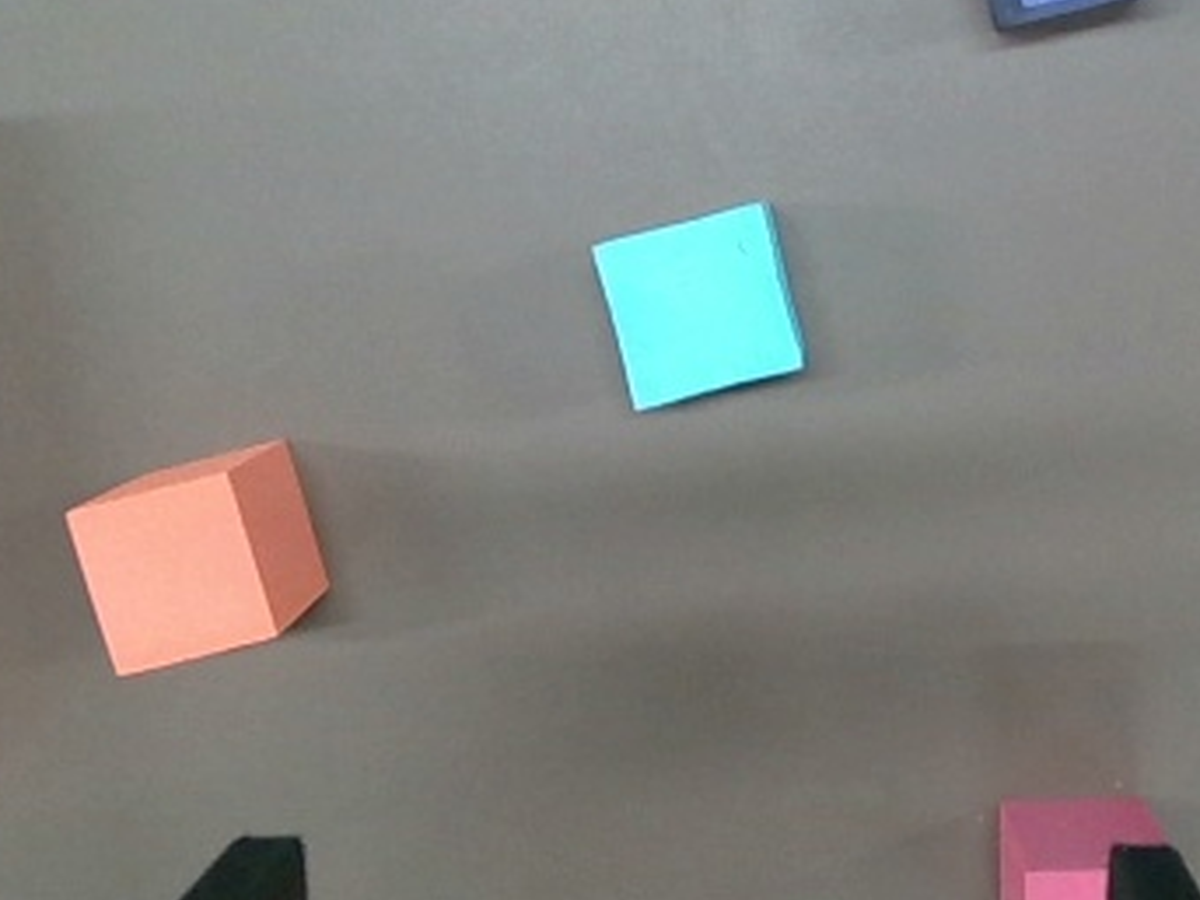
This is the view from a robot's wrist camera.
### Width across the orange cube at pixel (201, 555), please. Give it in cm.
7.8cm

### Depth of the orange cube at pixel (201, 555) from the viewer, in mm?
472mm

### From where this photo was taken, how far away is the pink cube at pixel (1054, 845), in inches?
20.5in

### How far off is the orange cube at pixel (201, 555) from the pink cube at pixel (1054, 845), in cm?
33.3cm

